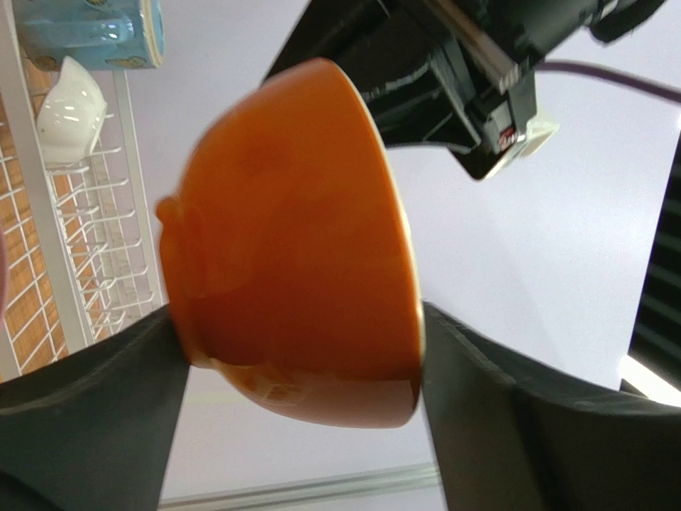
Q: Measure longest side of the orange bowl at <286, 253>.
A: 3.5 inches or so.
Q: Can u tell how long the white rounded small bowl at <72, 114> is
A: Maybe 3.4 inches.
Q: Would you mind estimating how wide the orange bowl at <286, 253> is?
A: About 2.4 inches, judging by the image.
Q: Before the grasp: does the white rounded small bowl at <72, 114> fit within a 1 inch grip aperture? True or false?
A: False.
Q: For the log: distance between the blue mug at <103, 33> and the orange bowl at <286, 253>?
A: My estimate is 14.4 inches.
